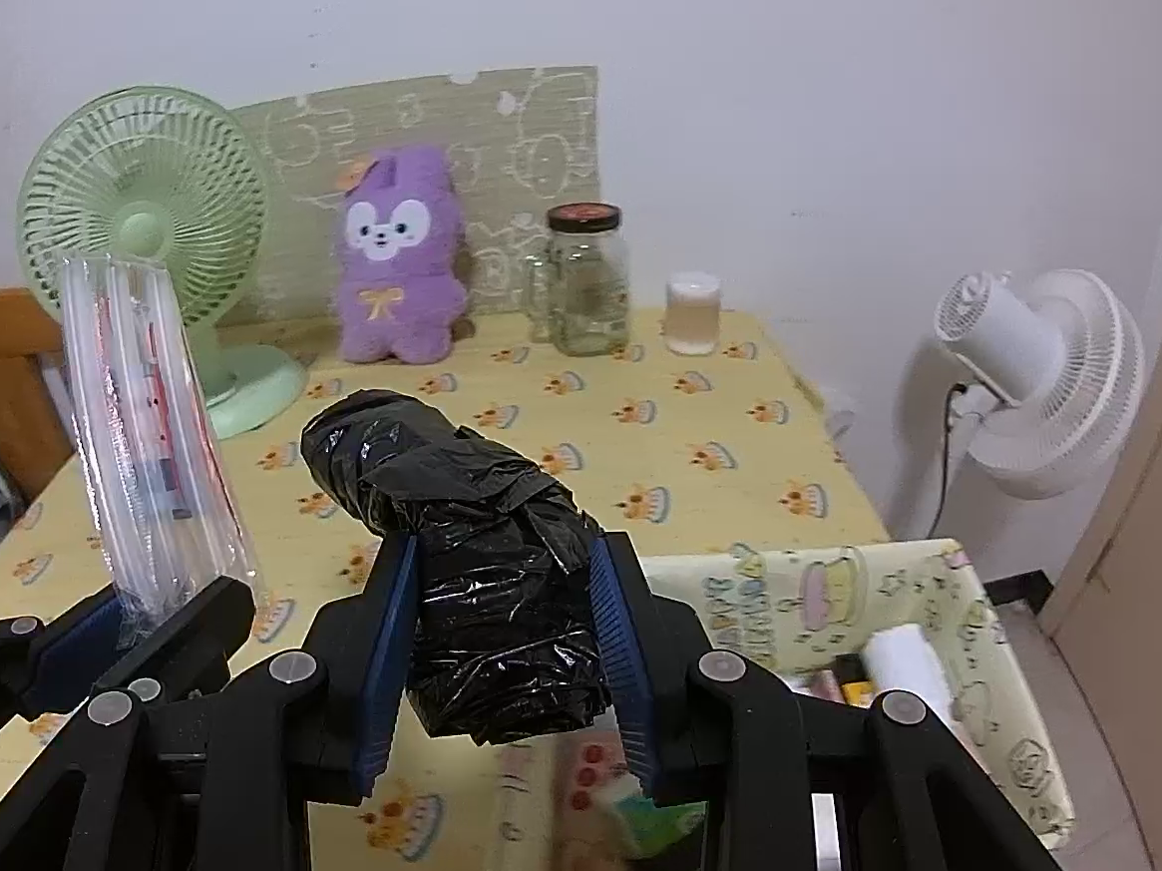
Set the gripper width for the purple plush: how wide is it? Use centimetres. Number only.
11.8
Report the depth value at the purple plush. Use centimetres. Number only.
58.8
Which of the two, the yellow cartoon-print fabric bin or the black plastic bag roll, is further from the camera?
yellow cartoon-print fabric bin
